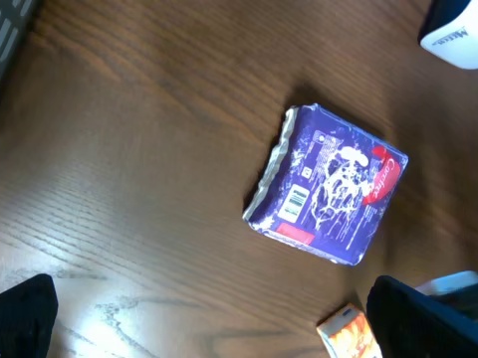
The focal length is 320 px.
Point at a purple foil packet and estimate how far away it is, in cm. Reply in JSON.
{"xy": [335, 168], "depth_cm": 30.0}
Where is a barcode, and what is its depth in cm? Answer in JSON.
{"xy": [293, 205], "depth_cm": 29.6}
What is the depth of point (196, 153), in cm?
32.6
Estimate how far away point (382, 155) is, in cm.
30.8
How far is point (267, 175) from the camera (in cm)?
32.4
